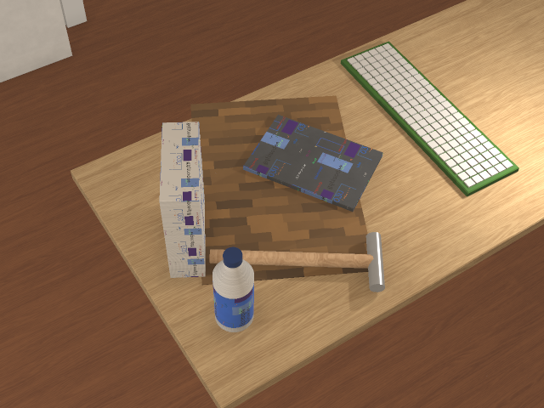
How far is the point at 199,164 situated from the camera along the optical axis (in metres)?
1.234

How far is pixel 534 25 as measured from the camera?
5.931 feet

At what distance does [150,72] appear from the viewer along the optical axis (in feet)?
8.941

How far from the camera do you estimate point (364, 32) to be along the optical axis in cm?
288.8

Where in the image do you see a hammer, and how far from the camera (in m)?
(322, 259), 1.354 m

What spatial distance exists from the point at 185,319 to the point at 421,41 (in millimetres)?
875

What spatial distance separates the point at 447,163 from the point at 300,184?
0.294m

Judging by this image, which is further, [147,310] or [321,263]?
[147,310]

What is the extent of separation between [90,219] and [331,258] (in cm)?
116.6

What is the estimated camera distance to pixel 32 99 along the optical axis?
2628mm

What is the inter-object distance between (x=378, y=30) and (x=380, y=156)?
1.494 metres

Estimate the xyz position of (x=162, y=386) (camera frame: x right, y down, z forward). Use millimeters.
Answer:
(-282, 471, 1997)

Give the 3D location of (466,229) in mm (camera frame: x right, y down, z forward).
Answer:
(360, 48, 1434)

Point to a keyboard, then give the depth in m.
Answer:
(430, 118), 1.586 m

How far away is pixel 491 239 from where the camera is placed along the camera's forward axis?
1.422 m

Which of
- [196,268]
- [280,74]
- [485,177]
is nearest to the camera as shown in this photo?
[196,268]

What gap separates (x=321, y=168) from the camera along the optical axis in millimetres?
1503

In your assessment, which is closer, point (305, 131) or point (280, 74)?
point (305, 131)

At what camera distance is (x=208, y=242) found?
1.399 m
